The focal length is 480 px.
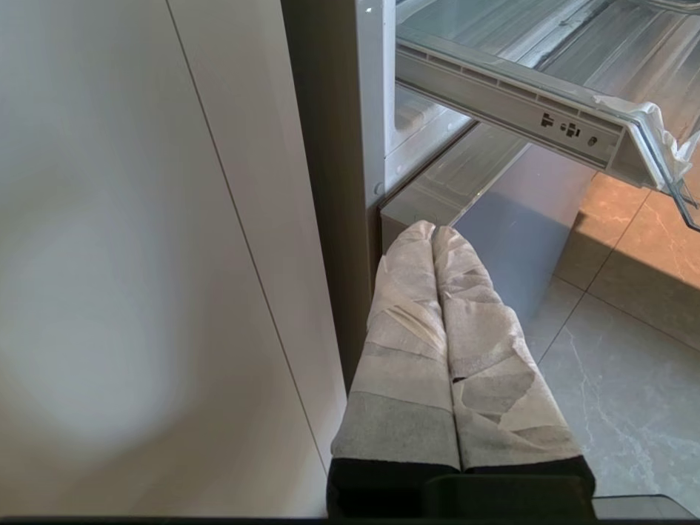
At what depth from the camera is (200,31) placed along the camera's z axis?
0.21m

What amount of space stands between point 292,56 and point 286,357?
0.24 meters

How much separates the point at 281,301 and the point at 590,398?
945 mm

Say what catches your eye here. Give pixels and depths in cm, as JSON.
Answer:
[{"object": "pale cabinet panel", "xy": [100, 255], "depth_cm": 22.9}]

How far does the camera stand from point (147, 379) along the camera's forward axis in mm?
291

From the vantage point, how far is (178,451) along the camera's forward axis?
0.35 metres

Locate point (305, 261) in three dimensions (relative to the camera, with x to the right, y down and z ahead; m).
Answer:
(-0.033, -0.001, 0.378)

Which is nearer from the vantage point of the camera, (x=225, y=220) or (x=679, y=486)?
(x=225, y=220)

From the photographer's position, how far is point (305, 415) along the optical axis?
0.52 m

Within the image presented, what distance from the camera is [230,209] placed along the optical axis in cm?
28.4

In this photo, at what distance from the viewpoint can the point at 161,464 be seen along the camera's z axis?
340mm

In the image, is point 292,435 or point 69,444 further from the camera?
point 292,435

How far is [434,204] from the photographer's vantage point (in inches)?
15.30

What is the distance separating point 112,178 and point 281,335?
21.4 cm

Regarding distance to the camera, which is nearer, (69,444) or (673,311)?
(69,444)

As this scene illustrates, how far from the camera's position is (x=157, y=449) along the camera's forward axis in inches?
12.99

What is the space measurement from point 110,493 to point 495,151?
1.301ft

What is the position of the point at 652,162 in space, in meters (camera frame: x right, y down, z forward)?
(0.190, -0.063, 0.282)
